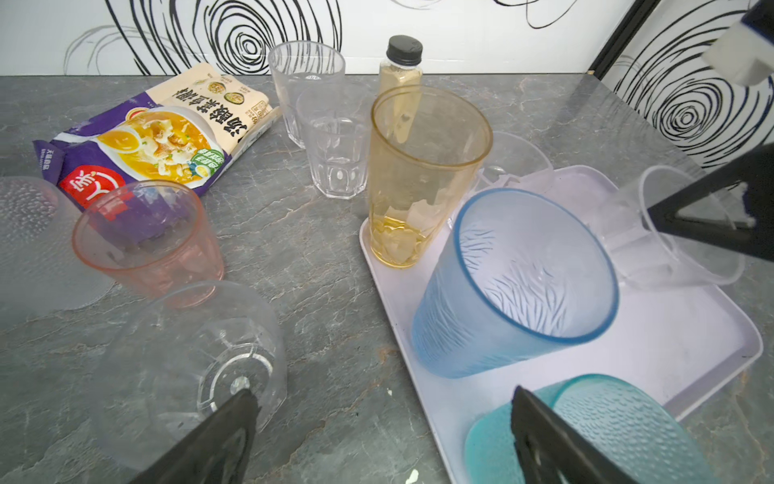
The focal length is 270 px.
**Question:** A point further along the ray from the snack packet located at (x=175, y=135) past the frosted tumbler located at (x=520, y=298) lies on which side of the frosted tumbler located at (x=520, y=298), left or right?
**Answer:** right

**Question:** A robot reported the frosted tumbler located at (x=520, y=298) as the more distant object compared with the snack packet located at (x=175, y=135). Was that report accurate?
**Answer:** no

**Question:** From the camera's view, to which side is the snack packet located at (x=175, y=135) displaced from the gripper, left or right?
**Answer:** left

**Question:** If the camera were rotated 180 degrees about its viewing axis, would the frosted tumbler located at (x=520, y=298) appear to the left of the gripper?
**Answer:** yes

